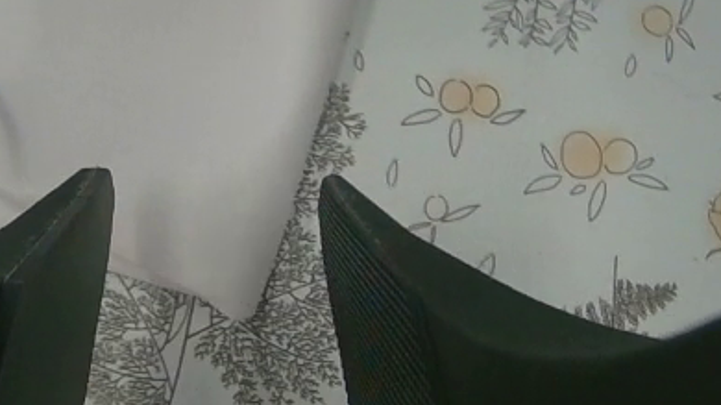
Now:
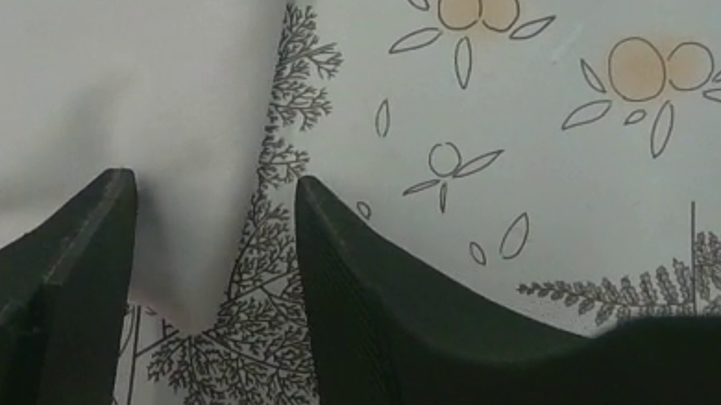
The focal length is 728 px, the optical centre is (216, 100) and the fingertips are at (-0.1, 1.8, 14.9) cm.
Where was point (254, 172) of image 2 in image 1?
[291, 204]
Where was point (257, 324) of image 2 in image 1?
[284, 321]
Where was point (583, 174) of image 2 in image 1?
[537, 228]
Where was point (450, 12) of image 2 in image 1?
[448, 99]
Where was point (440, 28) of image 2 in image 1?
[440, 110]
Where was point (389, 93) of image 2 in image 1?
[398, 154]
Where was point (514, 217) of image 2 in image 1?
[484, 255]
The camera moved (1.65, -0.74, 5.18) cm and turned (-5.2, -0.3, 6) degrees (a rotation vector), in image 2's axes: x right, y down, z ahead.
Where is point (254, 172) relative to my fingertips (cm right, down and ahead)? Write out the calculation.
Same point in image 1: (291, 204)
Lens distortion: small
Corrected for the turn = (291, 204) rotated by (5.2, 0.3, -6) degrees = (301, 129)
Disparity in x = 301 − 254 = 47 px
Pixels from centre = 301 − 216 = 85 px
Depth = (focal length × move right − pixels from centre × move ahead) ÷ disparity = (728 × 1.65 − 85 × 5.18) ÷ 47 = (1201.2 − 440.3) ÷ 47 = 760.9 ÷ 47 = 16.2 cm
Right of the camera = (x − centre x) × depth ÷ focal length = (254 − 216) × 16.2 ÷ 728 = 0.8 cm
Down from the camera = (y − centre y) × depth ÷ focal length = (172 − 100) × 16.2 ÷ 728 = 1.6 cm
Offset = (right, down, depth) − fingertips = (0.8, 1.6, 16.2) − (-0.1, 1.8, 14.9) = (0.9, -0.2, 1.3) cm
Between the fingers? maybe
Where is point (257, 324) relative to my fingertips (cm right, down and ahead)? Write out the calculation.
Same point in image 1: (284, 321)
Lens distortion: small
Corrected for the turn = (284, 321) rotated by (5.2, 0.3, -6) degrees = (305, 243)
Disparity in y = 243 − 324 = -81 px
Pixels from centre = 243 − 100 = 143 px
Depth = (focal length × move down − pixels from centre × move ahead) ÷ disparity = (728 × (-0.74) − 143 × 5.18) ÷ (-81) = (-538.72 − 740.74) ÷ (-81) = -1279.46 ÷ (-81) = 15.8 cm
Right of the camera = (x − centre x) × depth ÷ focal length = (257 − 216) × 15.8 ÷ 728 = 0.9 cm
Down from the camera = (y − centre y) × depth ÷ focal length = (324 − 100) × 15.8 ÷ 728 = 4.9 cm
Offset = (right, down, depth) − fingertips = (0.9, 4.9, 15.8) − (-0.1, 1.8, 14.9) = (1.0, 3.1, 0.9) cm
Between the fingers? no
